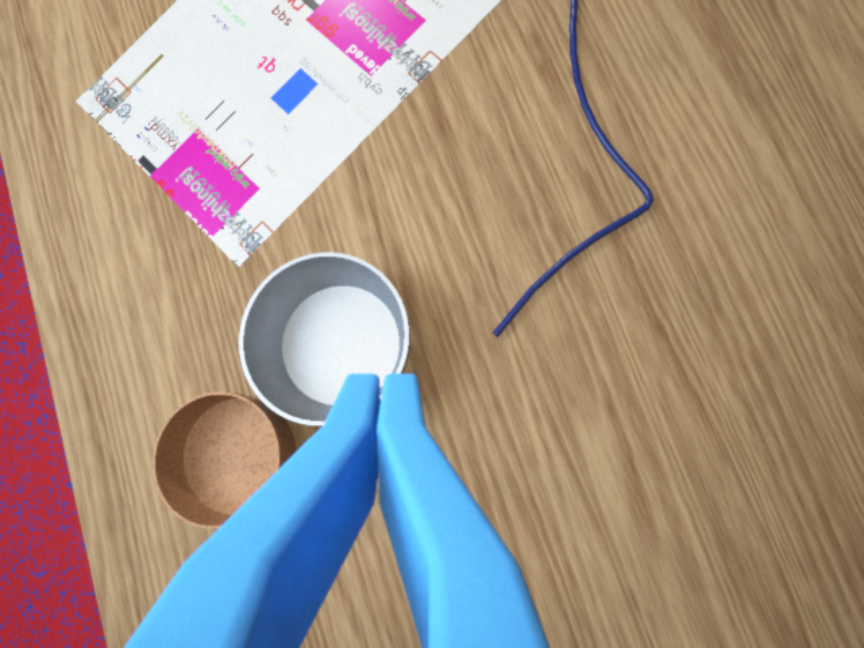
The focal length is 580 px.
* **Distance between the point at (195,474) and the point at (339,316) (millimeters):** 152 millimeters
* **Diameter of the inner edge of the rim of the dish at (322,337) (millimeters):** 109 millimeters
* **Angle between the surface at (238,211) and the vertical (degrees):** 90°
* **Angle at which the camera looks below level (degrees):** 79°
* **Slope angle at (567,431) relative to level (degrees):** 0°
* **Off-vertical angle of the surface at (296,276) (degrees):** 11°
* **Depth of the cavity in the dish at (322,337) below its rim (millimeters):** 41 millimeters
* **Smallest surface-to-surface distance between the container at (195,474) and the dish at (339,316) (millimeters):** 6 millimeters
